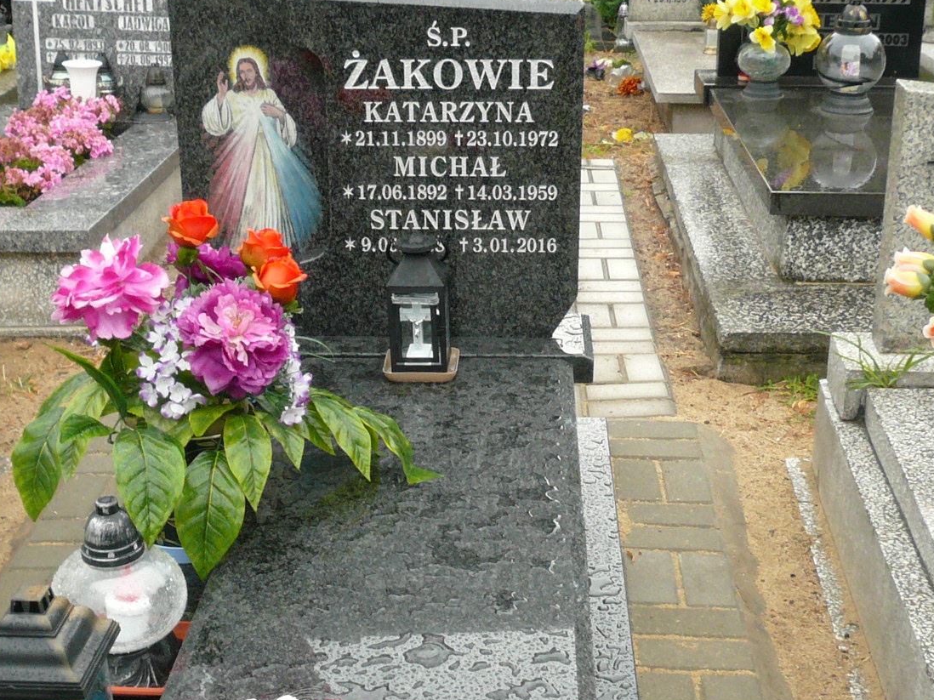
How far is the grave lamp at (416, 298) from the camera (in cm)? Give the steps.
Edge pixels: (419, 233), (418, 381)
Real span ≈ 28.5 cm
Apparent span = √((419 - 418)² + (381 - 233)²) = 148 px
Focal length ≈ 1410 px
Distance = focal length · real span / apparent span = 1410 · 28.5 / 148 = 271.5 cm
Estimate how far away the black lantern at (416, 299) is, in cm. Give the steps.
Edge pixels: (423, 233), (419, 381)
Real span ≈ 28.3 cm
Apparent span = √((423 - 419)² + (381 - 233)²) = 148 px
Distance = focal length · real span / apparent span = 1410 · 28.3 / 148 = 269.6 cm
